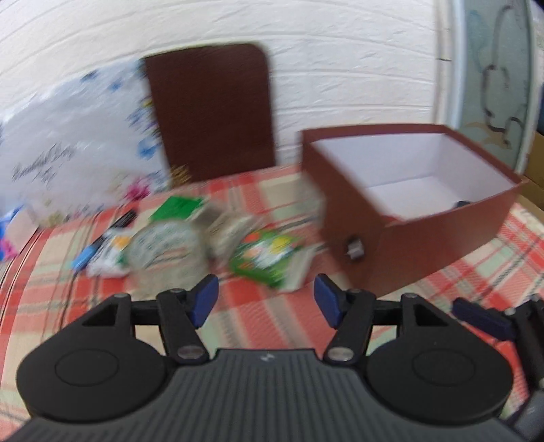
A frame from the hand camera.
- nearer the camera? the point at x=449, y=281 or the point at x=446, y=109
Answer in JSON.
- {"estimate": "point at x=449, y=281"}
- farther from camera: the point at x=265, y=410 or the point at x=318, y=131? Answer in JSON.
- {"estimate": "point at x=318, y=131"}
- Which of these is closer to the viewer: the point at x=128, y=263 or the point at x=91, y=56? Answer in JSON.
- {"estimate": "point at x=128, y=263"}
- What's the distance to the point at x=361, y=43 from the camera position? Report lengths in centimeters. Answer in JSON.
- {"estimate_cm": 40.2}
